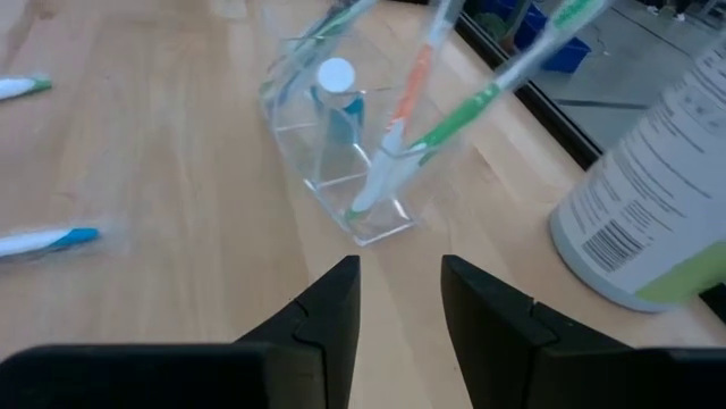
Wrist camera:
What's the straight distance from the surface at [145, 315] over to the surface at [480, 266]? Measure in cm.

About 20.4 centimeters.

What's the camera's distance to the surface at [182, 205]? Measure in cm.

It's roughly 23.0 centimeters from the lens.

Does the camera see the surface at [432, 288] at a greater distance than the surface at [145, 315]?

yes

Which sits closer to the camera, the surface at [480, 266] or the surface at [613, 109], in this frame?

The surface at [480, 266] is the nearer one.

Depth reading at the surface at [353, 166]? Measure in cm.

29.3 centimeters from the camera.

